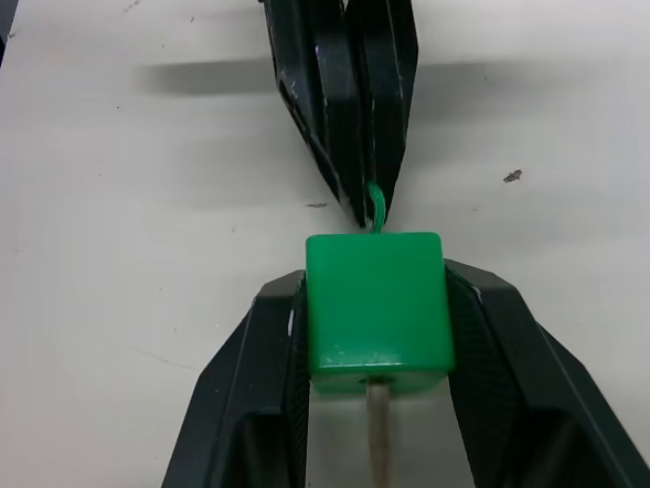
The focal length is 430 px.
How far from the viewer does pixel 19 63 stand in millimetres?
148

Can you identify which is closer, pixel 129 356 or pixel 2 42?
pixel 129 356

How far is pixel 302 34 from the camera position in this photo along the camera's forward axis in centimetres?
9.7

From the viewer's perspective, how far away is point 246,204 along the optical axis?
4.68 inches

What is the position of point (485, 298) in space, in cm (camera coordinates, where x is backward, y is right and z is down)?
(-7.2, 2.7, 0.9)

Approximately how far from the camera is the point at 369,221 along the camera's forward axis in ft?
0.353

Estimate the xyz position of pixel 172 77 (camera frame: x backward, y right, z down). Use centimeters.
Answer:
(-14.1, -5.0, -5.4)

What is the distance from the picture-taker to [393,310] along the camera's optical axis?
82 mm

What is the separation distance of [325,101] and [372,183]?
0.021m

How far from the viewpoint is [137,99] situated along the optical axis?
0.454 feet

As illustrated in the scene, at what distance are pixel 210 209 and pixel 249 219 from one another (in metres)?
0.011

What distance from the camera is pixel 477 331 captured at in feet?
0.230

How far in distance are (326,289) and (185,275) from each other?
45mm

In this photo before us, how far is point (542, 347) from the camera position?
6.4 centimetres

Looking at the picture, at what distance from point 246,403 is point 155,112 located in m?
0.107

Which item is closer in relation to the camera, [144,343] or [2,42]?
[144,343]

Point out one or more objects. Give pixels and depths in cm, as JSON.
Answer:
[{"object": "green cube", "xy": [377, 309], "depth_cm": 8.3}]
